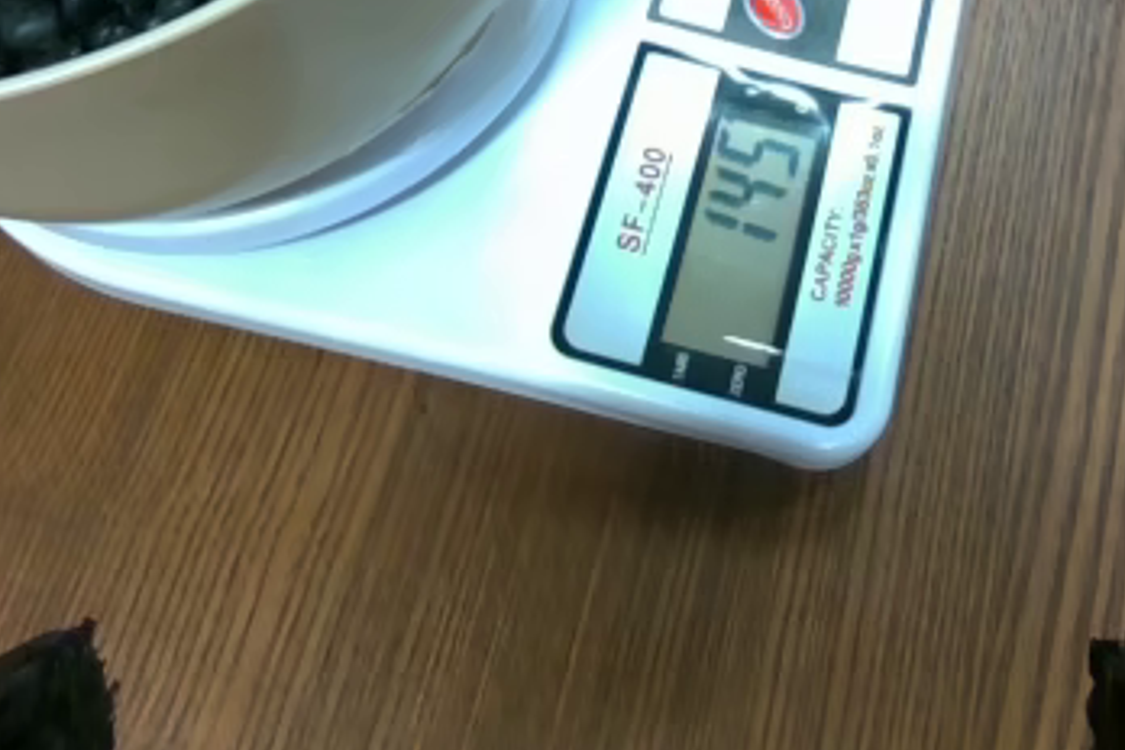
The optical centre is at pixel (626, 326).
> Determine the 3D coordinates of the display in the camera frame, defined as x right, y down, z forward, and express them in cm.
2.2, -2.3, 20.1
